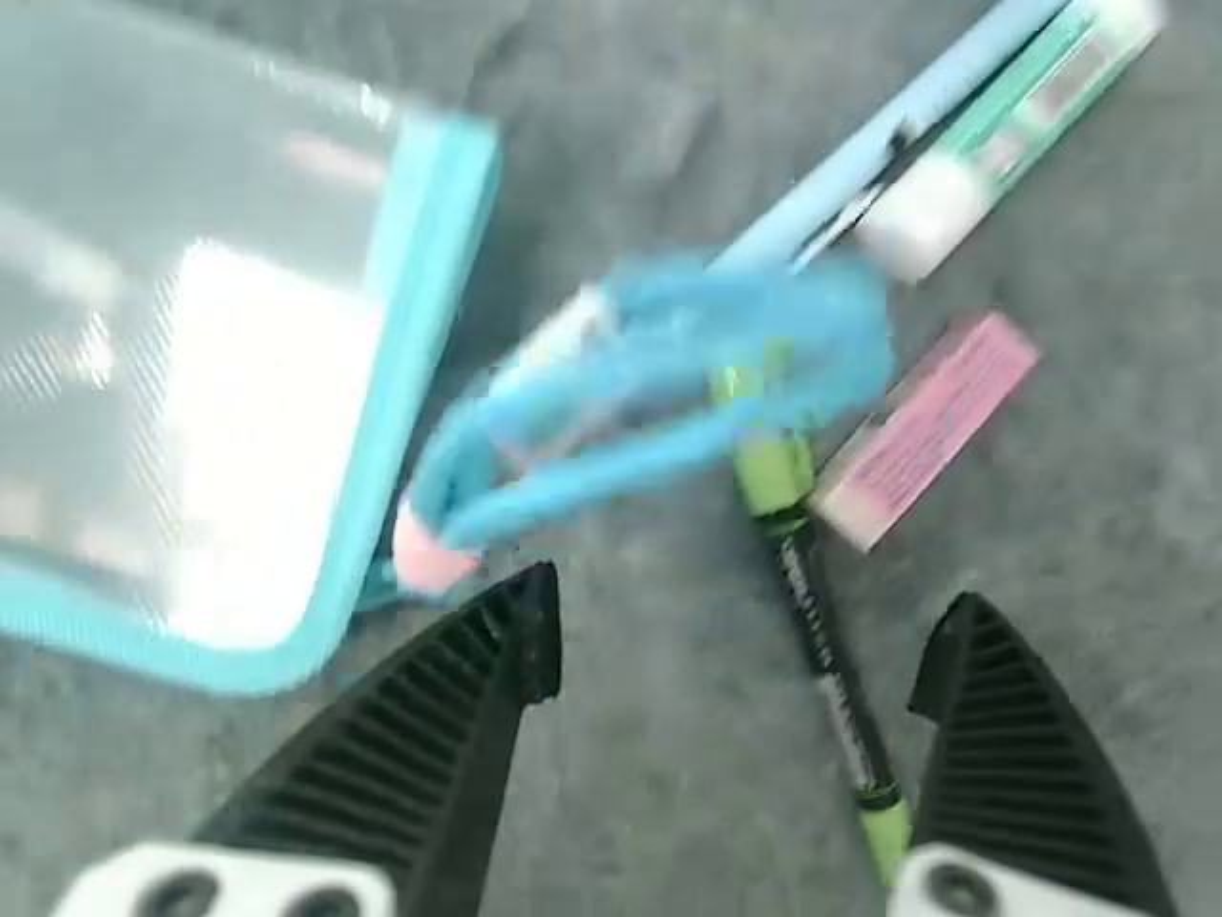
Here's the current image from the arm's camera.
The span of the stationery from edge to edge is 0.02 metres.
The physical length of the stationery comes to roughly 0.06 metres.
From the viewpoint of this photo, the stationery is 0.19 metres away.
